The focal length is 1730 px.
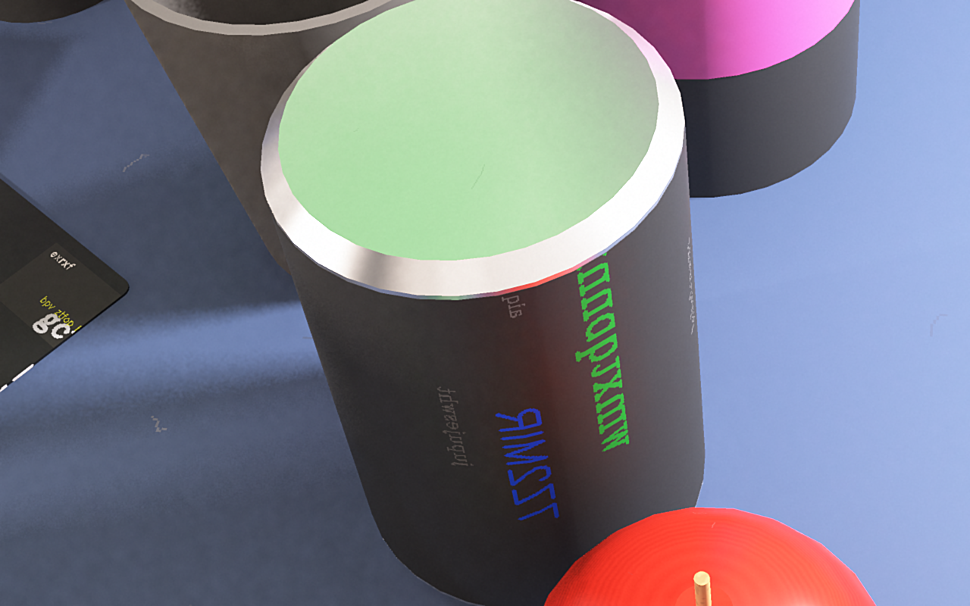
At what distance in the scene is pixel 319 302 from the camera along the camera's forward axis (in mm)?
298

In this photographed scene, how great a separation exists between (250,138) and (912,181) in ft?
0.53

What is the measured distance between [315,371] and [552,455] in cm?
10.9

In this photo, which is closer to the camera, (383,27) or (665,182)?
(665,182)

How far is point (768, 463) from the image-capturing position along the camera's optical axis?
37.5 cm

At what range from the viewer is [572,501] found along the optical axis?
326mm

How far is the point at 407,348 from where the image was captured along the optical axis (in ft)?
0.95

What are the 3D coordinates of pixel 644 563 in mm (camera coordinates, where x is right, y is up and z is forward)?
(27, -44, 295)

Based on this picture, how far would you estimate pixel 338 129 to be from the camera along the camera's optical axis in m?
0.30

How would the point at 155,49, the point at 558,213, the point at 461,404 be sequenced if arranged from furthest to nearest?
the point at 155,49
the point at 461,404
the point at 558,213

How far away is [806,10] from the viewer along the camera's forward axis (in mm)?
389

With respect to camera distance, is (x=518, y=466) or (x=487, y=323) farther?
(x=518, y=466)

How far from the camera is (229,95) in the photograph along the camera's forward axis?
361 millimetres

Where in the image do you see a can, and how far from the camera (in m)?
[497,281], 0.277 m

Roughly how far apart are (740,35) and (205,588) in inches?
6.65

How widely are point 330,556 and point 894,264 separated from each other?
0.15 meters

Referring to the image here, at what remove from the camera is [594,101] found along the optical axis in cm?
29.5

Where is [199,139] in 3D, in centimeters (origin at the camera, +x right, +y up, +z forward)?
(-7.6, 4.4, 46.4)
